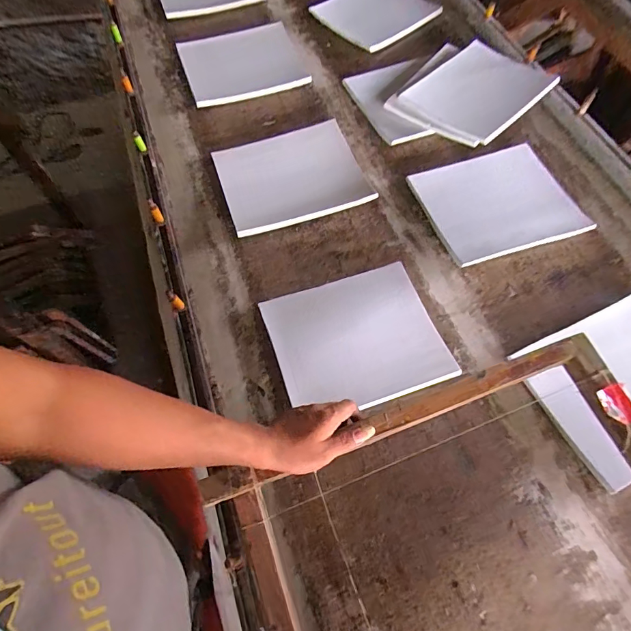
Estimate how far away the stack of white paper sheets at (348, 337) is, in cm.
68.5
